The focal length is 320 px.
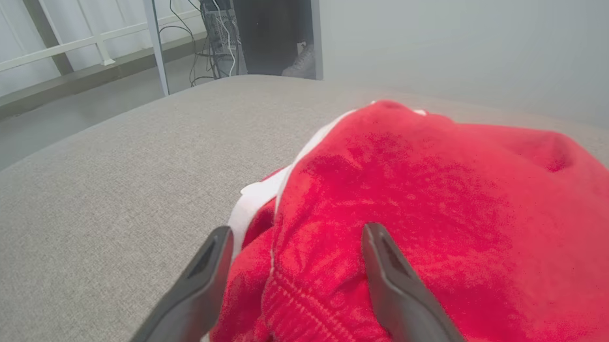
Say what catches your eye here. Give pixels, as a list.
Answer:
- garment (450,219)

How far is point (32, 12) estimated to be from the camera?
155.1 cm

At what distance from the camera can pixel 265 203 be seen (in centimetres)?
12.2

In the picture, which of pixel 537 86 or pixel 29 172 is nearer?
pixel 29 172

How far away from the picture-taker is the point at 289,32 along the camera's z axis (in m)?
1.520

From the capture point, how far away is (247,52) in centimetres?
135.5

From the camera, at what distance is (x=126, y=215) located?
26.2cm

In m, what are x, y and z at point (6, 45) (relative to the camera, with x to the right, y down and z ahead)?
(-1.435, -0.608, 1.517)

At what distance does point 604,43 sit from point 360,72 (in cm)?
42.5

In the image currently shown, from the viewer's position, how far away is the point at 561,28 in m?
0.516

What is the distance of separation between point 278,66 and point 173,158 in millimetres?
1279

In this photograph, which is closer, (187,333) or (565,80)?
(187,333)

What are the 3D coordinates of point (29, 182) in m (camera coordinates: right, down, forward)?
(-0.320, 0.013, 0.355)

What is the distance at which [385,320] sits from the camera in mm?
79

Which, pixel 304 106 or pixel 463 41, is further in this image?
pixel 463 41

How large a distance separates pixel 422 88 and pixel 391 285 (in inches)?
26.95

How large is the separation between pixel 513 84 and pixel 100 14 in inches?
78.10

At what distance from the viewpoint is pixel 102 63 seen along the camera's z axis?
1828 millimetres
